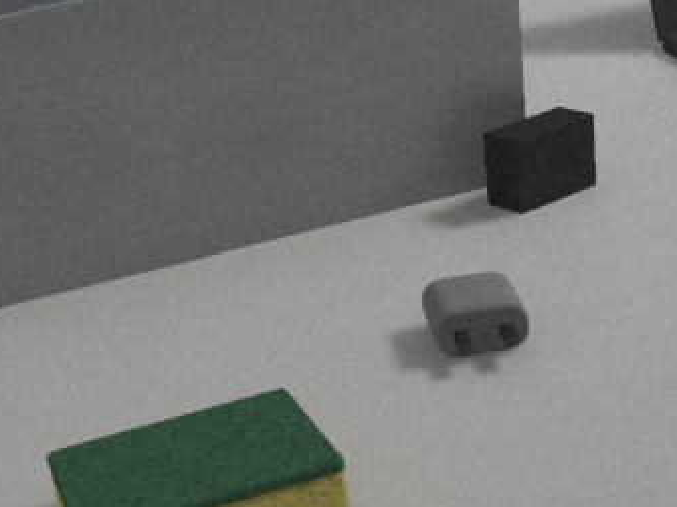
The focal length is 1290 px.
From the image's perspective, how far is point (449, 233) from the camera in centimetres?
78.8

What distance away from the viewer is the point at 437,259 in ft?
2.471

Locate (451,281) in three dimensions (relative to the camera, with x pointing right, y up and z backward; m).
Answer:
(0.056, -0.014, -0.660)

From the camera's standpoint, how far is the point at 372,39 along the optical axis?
79.3 centimetres

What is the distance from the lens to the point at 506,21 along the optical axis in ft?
2.689

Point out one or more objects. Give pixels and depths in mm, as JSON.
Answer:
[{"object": "sponge", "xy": [195, 485], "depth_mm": 502}, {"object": "charger", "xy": [475, 314], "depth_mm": 629}, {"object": "box", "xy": [540, 160], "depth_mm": 798}]

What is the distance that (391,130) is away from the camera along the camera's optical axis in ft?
2.678

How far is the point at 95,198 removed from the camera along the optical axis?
0.763m

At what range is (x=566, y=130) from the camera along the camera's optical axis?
0.804 m

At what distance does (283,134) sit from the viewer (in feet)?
2.599
